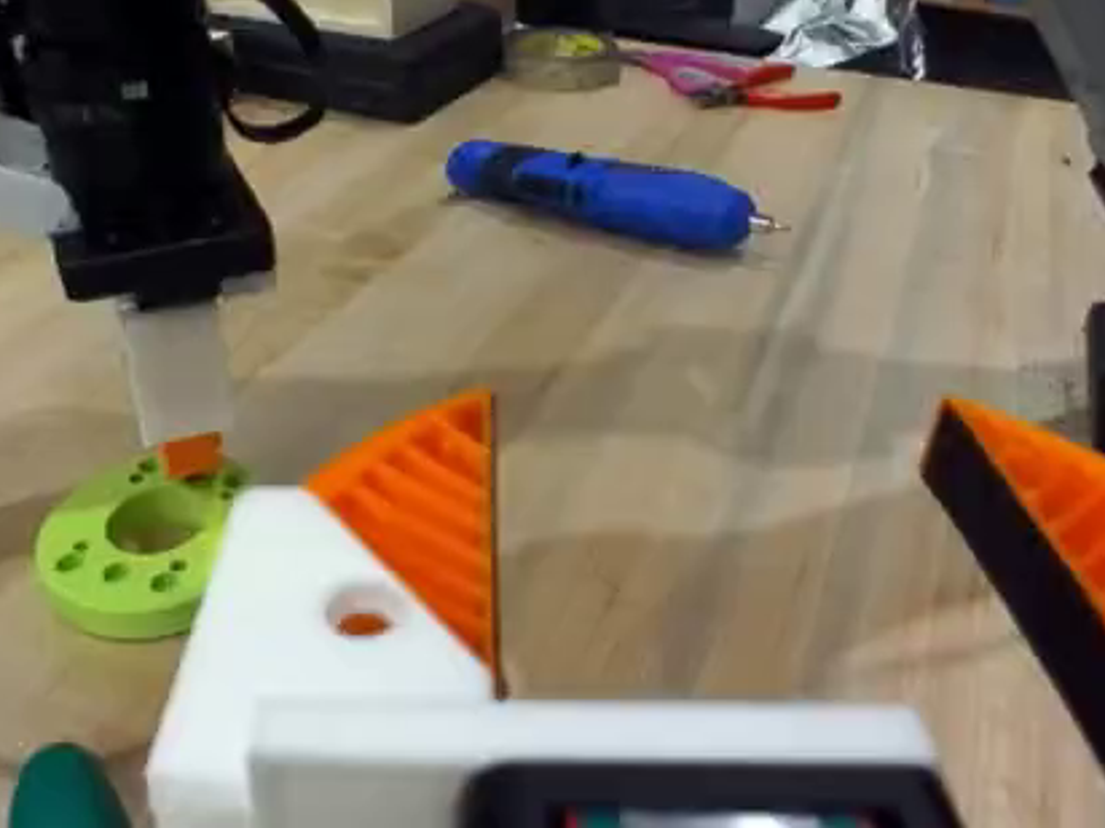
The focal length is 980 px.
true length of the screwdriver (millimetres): 216
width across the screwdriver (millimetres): 47
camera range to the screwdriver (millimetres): 609
